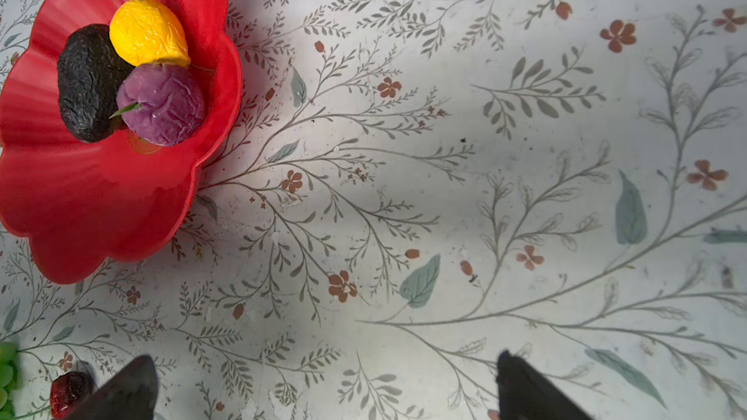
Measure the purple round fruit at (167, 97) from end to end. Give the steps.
Physical size ≈ 5.6 cm
Endpoints: (133, 131), (191, 74)
Size in the image = √((191 − 133)² + (131 − 74)²) = 81 px
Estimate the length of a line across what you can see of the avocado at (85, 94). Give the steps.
Physical size ≈ 8.8 cm
Endpoints: (73, 135), (107, 25)
Size in the image = √((107 − 73)² + (135 − 25)²) = 115 px
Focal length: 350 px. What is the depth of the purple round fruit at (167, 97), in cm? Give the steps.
Depth = focal length × physical size ÷ size in the image = 350 × 5.6 ÷ 81 = 24.2 cm
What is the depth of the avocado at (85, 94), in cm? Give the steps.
Depth = focal length × physical size ÷ size in the image = 350 × 8.8 ÷ 115 = 26.8 cm
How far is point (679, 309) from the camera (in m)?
0.164
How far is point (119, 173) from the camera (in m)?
0.311
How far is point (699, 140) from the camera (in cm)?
17.2
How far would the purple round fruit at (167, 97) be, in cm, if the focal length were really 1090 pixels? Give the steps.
Depth = focal length × physical size ÷ size in the image = 1090 × 5.6 ÷ 81 = 75.4 cm
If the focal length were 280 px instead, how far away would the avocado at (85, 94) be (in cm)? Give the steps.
Depth = focal length × physical size ÷ size in the image = 280 × 8.8 ÷ 115 = 21.4 cm
